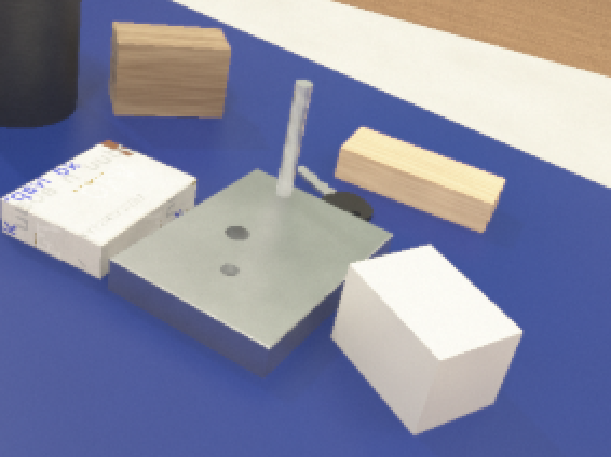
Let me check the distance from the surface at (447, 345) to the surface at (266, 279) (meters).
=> about 0.079 meters
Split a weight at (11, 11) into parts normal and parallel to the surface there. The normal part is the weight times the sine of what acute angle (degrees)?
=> about 1 deg
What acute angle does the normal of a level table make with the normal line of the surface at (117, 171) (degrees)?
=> about 0 deg
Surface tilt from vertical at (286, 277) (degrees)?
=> about 90 deg
